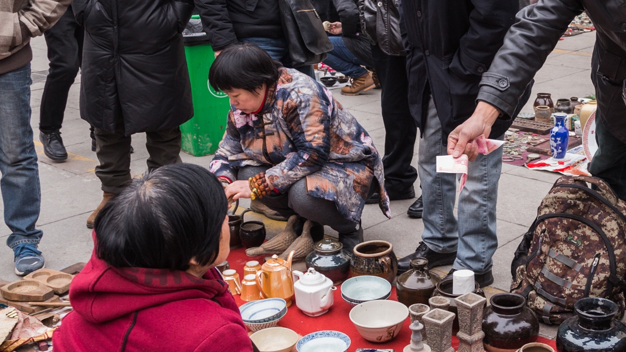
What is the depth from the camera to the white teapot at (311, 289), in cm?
337.9
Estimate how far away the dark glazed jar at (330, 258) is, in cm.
362.9
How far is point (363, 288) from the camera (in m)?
3.47
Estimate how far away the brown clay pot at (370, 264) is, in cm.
356.4
